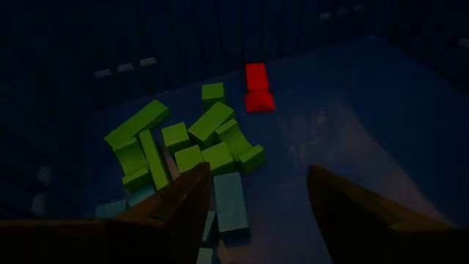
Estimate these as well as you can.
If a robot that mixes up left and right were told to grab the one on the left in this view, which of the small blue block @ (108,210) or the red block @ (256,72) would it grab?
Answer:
the red block
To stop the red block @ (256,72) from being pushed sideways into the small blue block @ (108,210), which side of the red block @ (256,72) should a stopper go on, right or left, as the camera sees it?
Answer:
left
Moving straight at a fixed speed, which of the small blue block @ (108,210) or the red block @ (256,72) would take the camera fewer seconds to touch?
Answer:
the small blue block
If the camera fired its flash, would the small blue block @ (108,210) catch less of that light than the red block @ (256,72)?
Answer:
no
